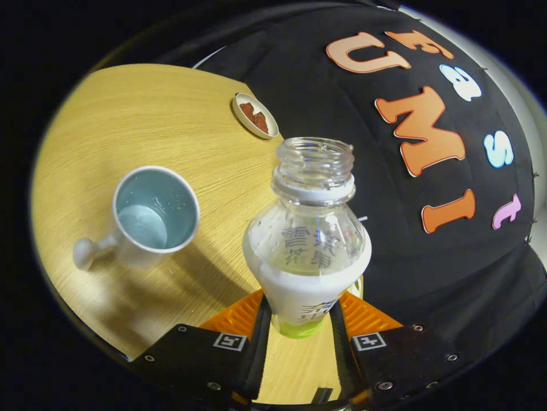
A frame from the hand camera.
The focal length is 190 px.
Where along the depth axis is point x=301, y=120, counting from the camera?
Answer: 26.7 inches
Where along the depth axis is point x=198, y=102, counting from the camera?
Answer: 16.6 inches
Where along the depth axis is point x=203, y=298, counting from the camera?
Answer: 8.8 inches
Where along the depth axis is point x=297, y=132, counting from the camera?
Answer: 27.7 inches
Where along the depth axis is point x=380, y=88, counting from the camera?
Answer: 19.3 inches
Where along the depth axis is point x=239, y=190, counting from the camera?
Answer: 16.0 inches
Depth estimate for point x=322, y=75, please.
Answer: 22.3 inches
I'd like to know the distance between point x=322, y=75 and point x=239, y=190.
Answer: 25.6 inches
